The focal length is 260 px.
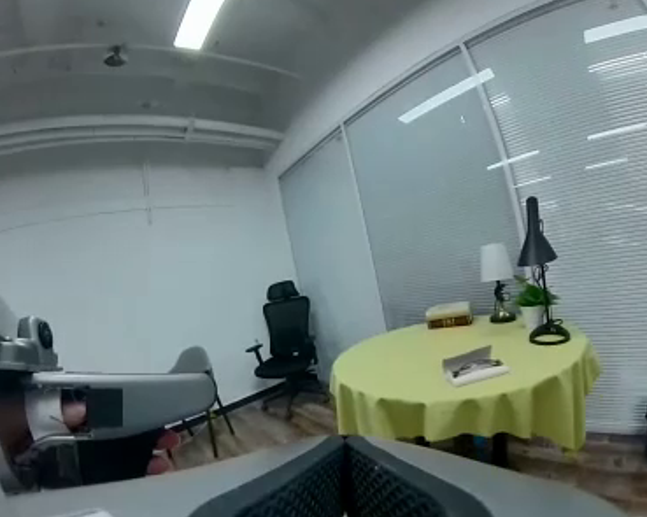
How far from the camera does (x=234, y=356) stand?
98.91 inches

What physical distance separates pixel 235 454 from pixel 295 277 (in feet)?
6.15

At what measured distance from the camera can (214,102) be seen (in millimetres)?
2740

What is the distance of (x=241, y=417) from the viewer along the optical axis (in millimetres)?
2181

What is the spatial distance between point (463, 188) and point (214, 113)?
8.722 ft

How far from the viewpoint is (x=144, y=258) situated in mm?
2263

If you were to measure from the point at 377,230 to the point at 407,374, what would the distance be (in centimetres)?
138.0

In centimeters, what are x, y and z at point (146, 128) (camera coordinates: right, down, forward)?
(-154.3, -116.9, 205.4)

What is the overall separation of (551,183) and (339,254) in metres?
1.68

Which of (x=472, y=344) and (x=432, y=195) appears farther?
(x=432, y=195)

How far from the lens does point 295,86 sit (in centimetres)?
259.6

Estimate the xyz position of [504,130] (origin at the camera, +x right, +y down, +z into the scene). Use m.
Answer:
(0.976, -0.749, 1.242)

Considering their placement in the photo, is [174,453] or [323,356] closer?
[174,453]

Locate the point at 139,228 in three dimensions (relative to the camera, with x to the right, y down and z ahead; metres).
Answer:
(-1.734, -0.324, 2.287)

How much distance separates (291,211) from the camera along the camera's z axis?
2867 mm

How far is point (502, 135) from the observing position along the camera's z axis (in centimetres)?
125.1

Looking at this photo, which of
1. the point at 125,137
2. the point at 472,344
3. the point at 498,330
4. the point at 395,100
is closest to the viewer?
the point at 472,344

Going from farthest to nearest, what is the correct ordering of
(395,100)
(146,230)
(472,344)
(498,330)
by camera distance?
(146,230) → (395,100) → (498,330) → (472,344)

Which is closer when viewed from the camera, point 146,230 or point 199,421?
point 199,421

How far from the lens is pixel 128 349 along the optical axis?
199.9 centimetres

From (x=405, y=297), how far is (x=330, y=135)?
1.54 metres

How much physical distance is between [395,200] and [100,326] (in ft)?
8.66

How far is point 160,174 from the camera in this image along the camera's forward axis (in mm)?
2491
